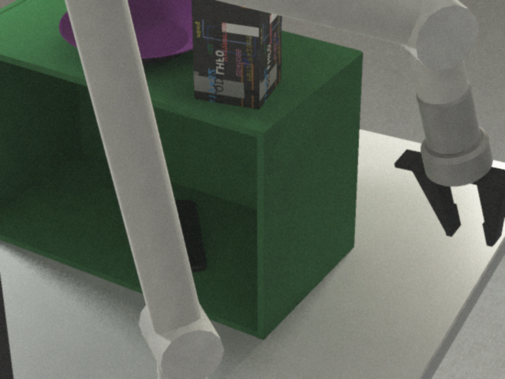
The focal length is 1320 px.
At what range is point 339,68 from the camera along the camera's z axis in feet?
4.528

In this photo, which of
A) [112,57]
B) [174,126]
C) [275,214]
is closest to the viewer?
[112,57]

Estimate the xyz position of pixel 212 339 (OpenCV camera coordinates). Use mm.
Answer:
(-36, 135, 1187)

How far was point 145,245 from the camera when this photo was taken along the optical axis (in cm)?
112.5

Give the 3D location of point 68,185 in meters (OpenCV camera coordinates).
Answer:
(-0.230, -0.004, 1.648)

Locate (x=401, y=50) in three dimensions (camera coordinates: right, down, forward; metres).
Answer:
(0.427, -0.400, 3.796)

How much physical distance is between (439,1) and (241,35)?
0.227 m

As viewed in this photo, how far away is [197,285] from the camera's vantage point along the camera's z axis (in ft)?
4.817

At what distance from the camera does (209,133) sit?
5.196 ft

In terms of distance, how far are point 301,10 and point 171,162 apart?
23.63 inches

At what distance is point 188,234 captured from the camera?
154.1 centimetres

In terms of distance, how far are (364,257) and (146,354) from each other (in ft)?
0.981

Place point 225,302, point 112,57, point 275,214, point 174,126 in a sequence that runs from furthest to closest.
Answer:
1. point 174,126
2. point 225,302
3. point 275,214
4. point 112,57

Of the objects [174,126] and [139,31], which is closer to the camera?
[139,31]

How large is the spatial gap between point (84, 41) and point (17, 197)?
25.29 inches

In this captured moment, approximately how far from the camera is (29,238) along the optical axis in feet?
5.084

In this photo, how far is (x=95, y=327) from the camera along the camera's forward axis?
141.7cm

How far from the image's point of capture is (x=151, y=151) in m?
1.078

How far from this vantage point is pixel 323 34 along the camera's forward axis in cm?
388.8

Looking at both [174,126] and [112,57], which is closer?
[112,57]

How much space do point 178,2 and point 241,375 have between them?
42.7 cm

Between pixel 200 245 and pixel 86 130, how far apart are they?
27.3 centimetres

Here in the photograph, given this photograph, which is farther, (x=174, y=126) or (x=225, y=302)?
(x=174, y=126)
